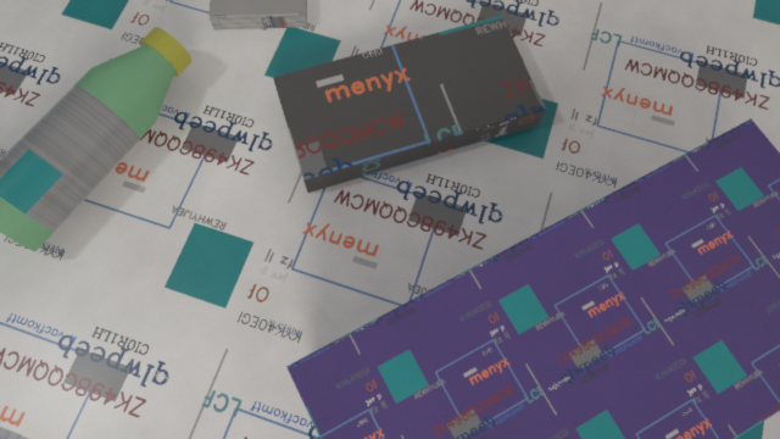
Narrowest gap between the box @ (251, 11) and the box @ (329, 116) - 4.6 centimeters
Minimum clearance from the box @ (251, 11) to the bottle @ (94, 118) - 3.4 centimeters
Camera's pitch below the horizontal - 71°
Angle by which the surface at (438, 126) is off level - 0°
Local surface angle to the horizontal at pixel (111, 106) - 35°
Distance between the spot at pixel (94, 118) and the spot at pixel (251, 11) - 12.9 centimeters
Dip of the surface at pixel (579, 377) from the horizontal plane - 0°
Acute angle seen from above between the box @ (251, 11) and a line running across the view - 2°
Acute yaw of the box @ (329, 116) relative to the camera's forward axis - 71°
